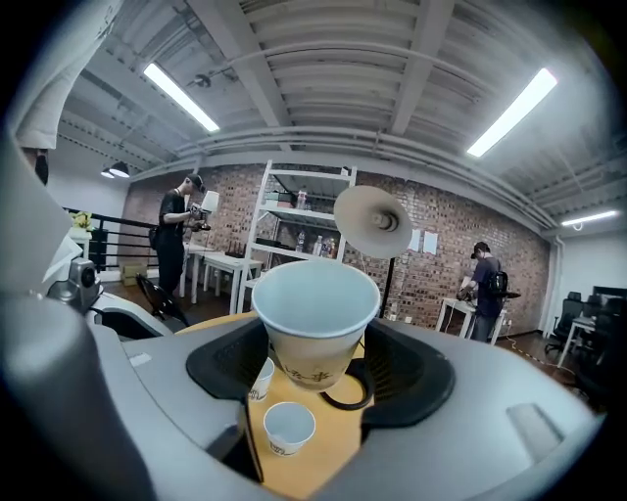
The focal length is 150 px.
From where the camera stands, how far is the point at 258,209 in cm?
146.5

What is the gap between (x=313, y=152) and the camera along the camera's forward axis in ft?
6.818

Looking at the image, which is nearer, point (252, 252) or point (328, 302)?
point (328, 302)

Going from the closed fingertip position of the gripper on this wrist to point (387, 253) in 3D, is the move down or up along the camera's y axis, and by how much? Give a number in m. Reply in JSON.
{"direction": "up", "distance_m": 0.040}

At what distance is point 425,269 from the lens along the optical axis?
5.664ft

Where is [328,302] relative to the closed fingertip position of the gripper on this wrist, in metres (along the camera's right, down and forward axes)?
(0.016, -0.011, 0.000)

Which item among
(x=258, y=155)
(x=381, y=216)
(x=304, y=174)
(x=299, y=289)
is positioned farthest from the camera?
(x=258, y=155)

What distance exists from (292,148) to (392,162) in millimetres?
1579

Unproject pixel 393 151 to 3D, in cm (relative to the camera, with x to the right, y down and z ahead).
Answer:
(98.9, -123.7, 157.1)

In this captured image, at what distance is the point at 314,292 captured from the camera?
0.107 meters

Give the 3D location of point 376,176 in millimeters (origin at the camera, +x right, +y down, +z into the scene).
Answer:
(866, -1016, 1911)

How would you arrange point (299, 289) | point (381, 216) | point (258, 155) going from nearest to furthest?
point (299, 289)
point (381, 216)
point (258, 155)

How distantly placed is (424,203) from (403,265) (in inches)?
37.91

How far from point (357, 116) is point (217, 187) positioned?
8.521 ft

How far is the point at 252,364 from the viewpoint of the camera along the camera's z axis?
0.068m

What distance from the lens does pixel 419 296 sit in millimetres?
1714

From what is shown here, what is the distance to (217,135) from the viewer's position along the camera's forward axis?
181.5cm

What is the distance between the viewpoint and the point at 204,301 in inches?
69.05

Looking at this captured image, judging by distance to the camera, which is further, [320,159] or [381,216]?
[320,159]

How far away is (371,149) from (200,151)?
3081 mm

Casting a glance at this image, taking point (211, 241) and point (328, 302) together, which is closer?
point (328, 302)

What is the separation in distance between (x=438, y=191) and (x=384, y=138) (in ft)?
3.803

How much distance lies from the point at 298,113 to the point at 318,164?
2.751 ft

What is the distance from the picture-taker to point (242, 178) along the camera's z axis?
2.237 meters

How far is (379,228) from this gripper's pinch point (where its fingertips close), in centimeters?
26.3

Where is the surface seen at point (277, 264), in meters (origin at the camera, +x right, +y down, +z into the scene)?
(-0.542, 0.246, 2.025)

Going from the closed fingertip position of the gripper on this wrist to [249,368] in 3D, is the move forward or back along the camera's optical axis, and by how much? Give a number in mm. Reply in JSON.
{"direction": "back", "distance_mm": 42}
